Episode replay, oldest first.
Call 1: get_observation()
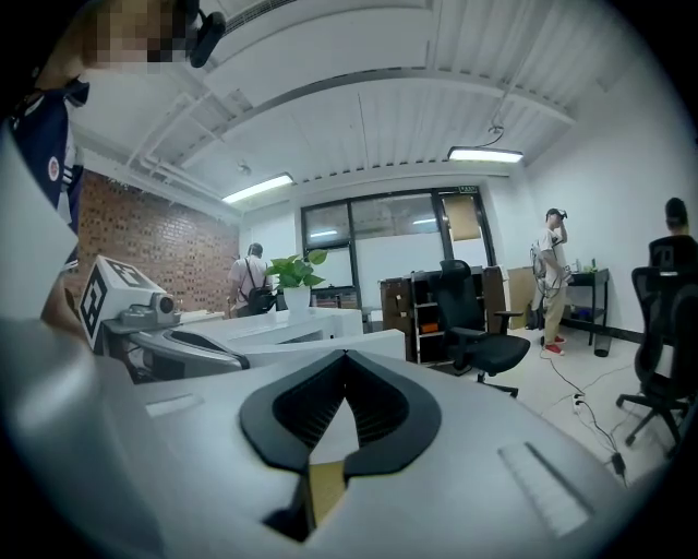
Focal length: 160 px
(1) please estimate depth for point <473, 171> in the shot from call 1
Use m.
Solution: 2.14 meters.
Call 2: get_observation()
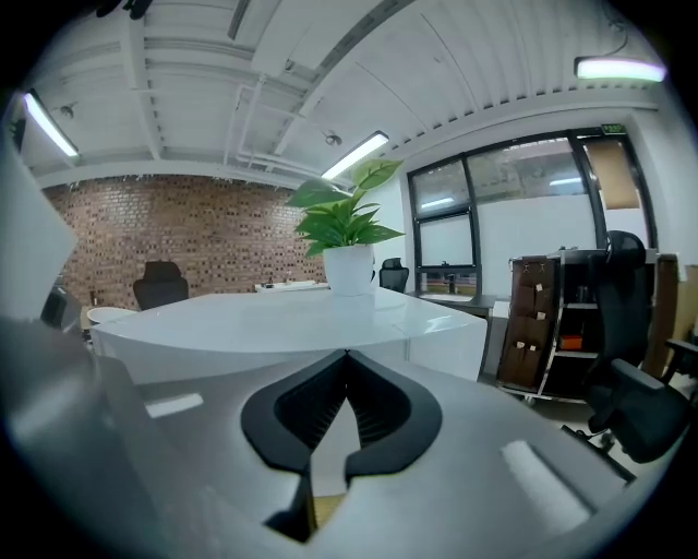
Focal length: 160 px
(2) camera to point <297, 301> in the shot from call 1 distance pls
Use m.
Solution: 0.55 meters.
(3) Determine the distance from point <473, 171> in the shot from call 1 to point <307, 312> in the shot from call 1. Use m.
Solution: 3.36 meters.
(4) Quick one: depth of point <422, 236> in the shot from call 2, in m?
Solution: 2.46 meters.
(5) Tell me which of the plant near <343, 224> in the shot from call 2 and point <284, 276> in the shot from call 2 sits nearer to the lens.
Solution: The plant near <343, 224> in the shot from call 2.
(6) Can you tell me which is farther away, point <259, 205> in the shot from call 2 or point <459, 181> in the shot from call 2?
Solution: Point <259, 205> in the shot from call 2.
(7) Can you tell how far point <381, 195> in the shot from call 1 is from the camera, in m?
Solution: 2.86 meters.
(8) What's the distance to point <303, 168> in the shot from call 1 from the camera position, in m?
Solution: 2.30 meters.
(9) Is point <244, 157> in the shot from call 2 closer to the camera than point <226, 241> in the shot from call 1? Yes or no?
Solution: Yes.
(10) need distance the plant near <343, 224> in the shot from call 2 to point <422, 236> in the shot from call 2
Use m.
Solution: 2.53 meters.
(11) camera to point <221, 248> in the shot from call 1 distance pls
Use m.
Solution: 2.62 meters.
